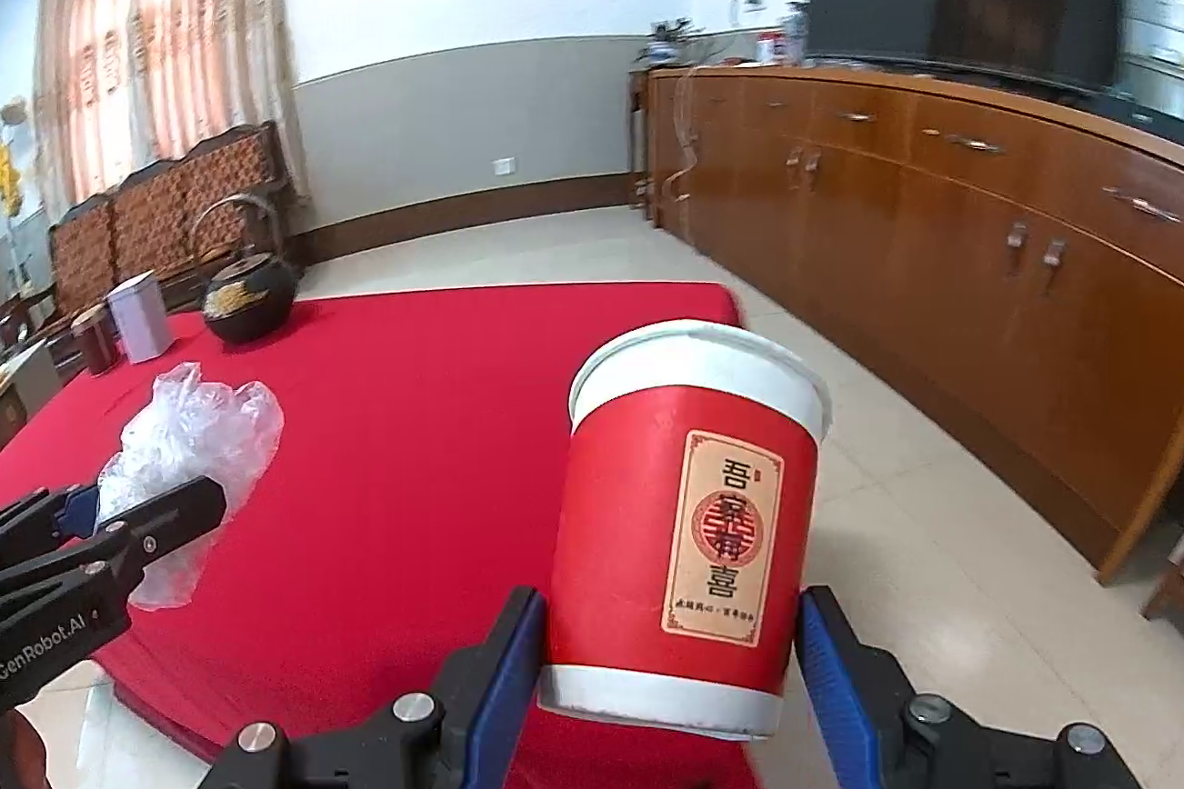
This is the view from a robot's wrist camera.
the red cup @ (699, 424) width: 50 millimeters.
the red cup @ (699, 424) depth (from camera): 107 millimeters.
real distance the red cup @ (699, 424) to the cloth @ (406, 499): 292 millimeters.
camera proximity the plastic bag @ (195, 429) vs the cloth @ (406, 499): The plastic bag.
